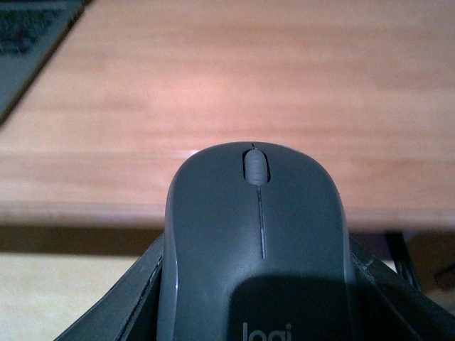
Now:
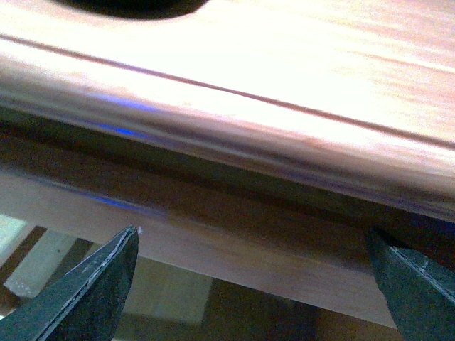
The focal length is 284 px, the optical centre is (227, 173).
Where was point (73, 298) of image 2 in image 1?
on the gripper
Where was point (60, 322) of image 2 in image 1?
on the gripper
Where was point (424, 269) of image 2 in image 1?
on the gripper
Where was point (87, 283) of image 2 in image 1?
on the gripper
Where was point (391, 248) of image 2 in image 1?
on the gripper
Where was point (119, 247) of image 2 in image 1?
on the gripper
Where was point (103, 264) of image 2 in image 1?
on the gripper
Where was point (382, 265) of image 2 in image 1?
on the gripper
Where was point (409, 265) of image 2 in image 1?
on the gripper
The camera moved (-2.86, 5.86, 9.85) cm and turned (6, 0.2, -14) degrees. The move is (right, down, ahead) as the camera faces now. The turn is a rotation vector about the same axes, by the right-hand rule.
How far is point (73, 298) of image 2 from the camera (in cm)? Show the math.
In image 1: it moves with the camera, so can't triangulate
Estimated depth ~ 6.6 cm
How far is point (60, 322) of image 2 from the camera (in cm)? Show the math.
In image 1: it moves with the camera, so can't triangulate
Estimated depth ~ 6.1 cm
